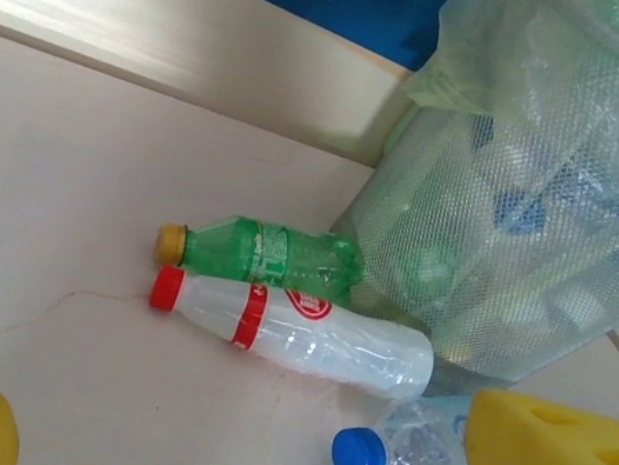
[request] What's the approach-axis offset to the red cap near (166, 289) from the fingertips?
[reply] Around 23.8 centimetres.
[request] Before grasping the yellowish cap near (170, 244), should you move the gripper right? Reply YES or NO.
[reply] NO.
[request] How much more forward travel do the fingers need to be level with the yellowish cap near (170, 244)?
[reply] Around 27.8 centimetres.
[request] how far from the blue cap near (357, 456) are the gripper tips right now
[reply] Around 27.1 centimetres.
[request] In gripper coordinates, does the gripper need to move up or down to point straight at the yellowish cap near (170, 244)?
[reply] Down.
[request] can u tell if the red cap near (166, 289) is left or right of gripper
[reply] Left.
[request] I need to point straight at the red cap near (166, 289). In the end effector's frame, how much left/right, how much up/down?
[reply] Left 4.7 centimetres, then down 12.8 centimetres.
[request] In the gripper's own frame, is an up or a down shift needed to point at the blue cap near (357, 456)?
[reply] Down.
